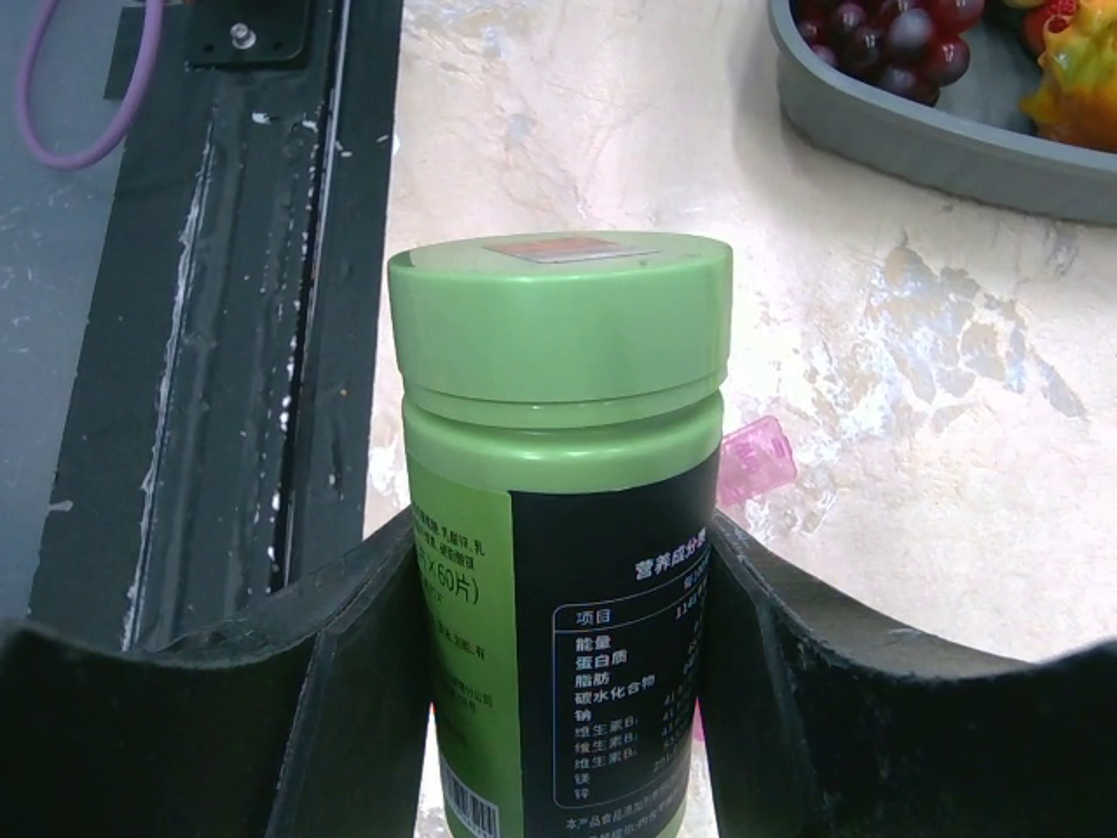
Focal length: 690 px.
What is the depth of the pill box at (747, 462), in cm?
28.4
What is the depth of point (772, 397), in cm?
32.7
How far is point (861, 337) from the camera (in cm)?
33.2
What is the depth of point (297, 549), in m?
0.322
